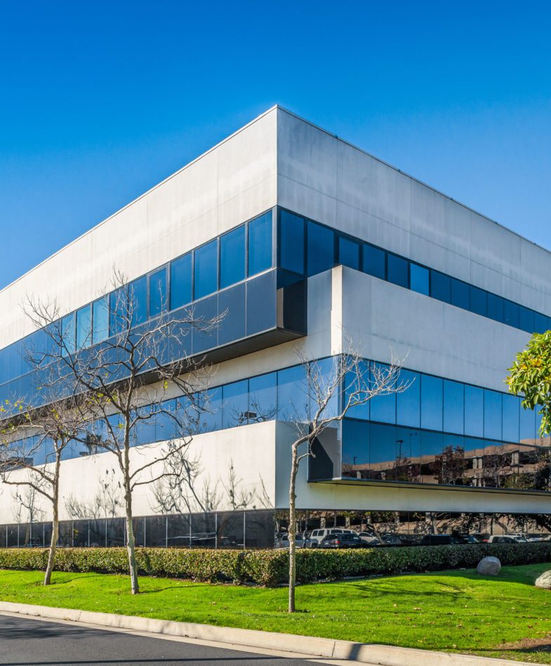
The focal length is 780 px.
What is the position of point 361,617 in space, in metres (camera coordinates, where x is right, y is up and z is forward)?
(1.64, -5.46, 14.88)

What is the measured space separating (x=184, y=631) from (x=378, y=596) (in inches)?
213

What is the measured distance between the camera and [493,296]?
101 ft

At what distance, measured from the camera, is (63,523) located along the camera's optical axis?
3203cm

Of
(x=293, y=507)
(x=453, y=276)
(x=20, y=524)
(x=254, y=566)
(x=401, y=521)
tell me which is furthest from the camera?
(x=20, y=524)

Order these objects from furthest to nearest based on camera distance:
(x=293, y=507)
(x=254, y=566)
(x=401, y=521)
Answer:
(x=401, y=521), (x=254, y=566), (x=293, y=507)

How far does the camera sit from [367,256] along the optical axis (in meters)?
25.7

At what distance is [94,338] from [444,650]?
22235 mm

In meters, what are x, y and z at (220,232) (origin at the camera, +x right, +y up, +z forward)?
(-1.81, 3.29, 25.34)

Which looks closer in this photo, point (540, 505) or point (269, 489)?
point (269, 489)

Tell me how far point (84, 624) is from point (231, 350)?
10.4 metres

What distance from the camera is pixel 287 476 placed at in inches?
860

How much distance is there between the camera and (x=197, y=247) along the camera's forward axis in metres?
26.3

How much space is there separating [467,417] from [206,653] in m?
16.3

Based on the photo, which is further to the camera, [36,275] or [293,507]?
[36,275]

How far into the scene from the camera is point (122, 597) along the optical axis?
19.5 metres

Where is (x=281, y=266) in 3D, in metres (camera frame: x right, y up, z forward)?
(0.17, 1.98, 22.88)

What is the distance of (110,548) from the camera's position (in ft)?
87.0

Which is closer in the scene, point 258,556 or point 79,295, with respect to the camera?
point 258,556

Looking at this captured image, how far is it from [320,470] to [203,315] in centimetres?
686

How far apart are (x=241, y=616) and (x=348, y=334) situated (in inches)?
367

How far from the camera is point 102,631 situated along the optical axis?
49.7 ft

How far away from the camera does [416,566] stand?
2286 centimetres
